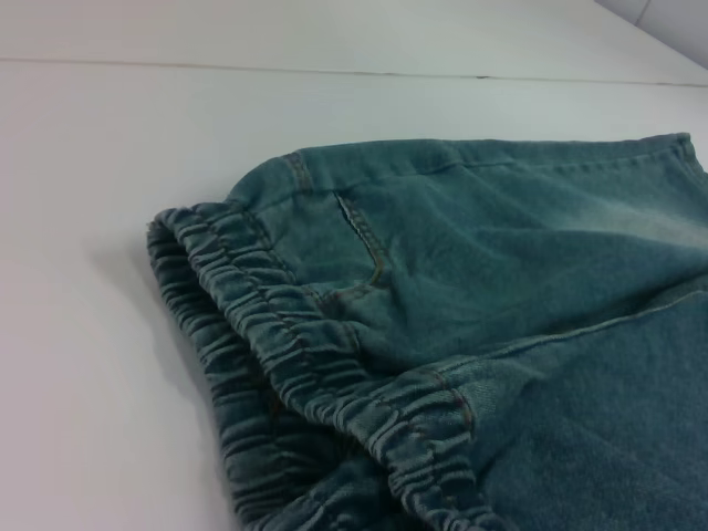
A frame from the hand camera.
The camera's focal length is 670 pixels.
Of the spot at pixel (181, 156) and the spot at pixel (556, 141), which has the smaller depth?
the spot at pixel (181, 156)
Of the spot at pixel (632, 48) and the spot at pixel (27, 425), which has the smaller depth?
the spot at pixel (27, 425)
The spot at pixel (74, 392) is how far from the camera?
around 9.9 inches
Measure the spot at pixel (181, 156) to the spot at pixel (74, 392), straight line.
around 6.8 inches
